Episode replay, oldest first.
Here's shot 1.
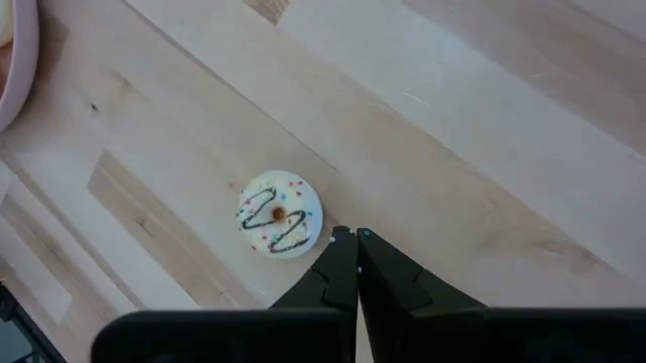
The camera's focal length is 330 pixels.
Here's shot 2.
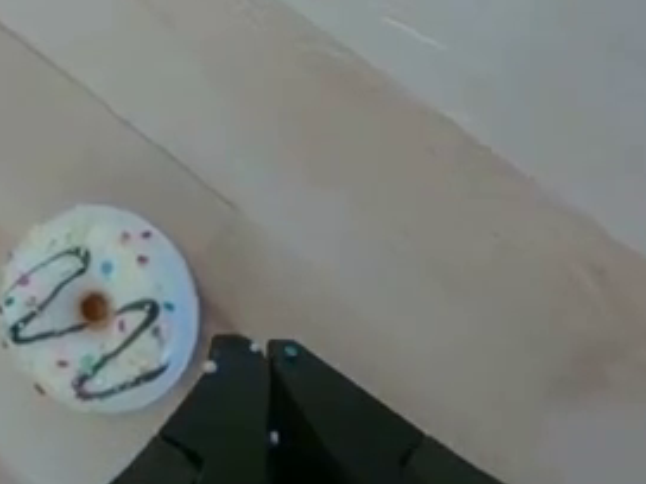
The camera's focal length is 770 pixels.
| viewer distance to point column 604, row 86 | 0.16 m. |
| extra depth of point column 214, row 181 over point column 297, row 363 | 0.08 m. |
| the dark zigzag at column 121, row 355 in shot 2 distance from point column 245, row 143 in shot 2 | 0.06 m. |
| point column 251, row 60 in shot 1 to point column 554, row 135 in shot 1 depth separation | 0.05 m. |
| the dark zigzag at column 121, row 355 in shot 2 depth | 0.17 m. |
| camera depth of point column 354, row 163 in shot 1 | 0.18 m. |
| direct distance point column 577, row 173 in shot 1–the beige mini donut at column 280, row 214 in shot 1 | 0.14 m. |
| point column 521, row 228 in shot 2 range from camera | 0.17 m. |
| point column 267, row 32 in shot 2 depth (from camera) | 0.18 m. |
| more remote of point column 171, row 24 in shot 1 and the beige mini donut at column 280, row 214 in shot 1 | Point column 171, row 24 in shot 1. |
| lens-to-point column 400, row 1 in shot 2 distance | 0.17 m. |
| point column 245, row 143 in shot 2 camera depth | 0.18 m. |
